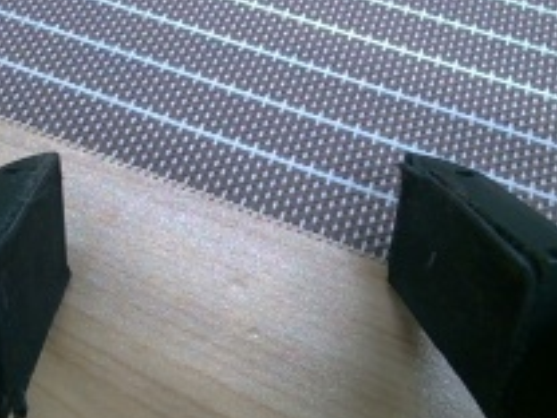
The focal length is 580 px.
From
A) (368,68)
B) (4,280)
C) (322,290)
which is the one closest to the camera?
(4,280)

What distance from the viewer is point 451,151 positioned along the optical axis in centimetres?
12.6

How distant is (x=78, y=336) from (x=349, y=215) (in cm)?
5.5

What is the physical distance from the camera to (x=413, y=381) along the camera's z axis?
105mm

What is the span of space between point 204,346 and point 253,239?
0.022 meters

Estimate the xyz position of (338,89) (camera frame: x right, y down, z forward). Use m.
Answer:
(0.013, -0.026, 0.129)

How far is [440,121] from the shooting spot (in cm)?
12.9

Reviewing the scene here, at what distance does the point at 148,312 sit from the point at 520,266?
60mm

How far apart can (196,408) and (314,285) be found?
3.0 centimetres

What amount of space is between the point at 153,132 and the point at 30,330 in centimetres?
5.5

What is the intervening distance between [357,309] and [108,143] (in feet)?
0.189

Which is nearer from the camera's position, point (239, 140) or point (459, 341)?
point (459, 341)

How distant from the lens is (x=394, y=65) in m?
0.134

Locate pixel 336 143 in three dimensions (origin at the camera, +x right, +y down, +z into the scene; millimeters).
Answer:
(11, -14, 123)

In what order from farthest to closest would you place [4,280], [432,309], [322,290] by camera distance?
[322,290] → [432,309] → [4,280]

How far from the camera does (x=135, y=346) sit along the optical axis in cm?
9.9

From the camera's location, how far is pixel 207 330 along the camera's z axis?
0.102 m

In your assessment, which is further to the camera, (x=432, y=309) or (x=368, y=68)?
(x=368, y=68)

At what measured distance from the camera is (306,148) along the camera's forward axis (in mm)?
121

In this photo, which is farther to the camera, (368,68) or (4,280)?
(368,68)

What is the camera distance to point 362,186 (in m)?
0.119

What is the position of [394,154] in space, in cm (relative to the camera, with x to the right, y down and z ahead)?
(2.3, -1.1, 12.4)

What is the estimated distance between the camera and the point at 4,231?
0.218 feet
